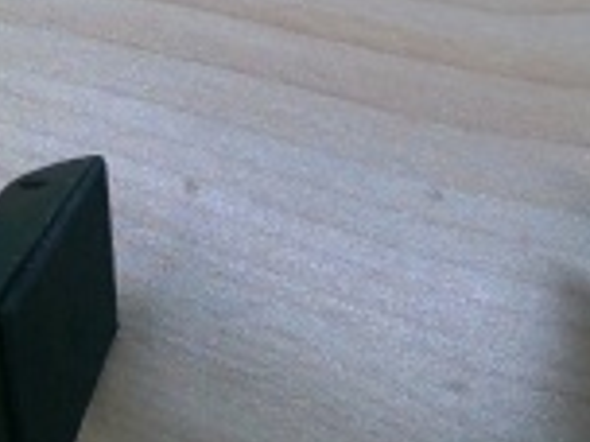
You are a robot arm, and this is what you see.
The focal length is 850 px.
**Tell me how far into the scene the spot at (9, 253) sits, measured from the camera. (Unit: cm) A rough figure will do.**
7 centimeters.

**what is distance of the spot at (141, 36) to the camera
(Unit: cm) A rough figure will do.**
13 centimeters.

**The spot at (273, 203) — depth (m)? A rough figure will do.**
0.11 meters.

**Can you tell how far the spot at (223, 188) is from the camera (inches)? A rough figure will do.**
5 inches.

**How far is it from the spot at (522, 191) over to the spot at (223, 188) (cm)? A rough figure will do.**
4 centimeters.

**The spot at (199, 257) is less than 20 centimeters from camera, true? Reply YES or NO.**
YES.

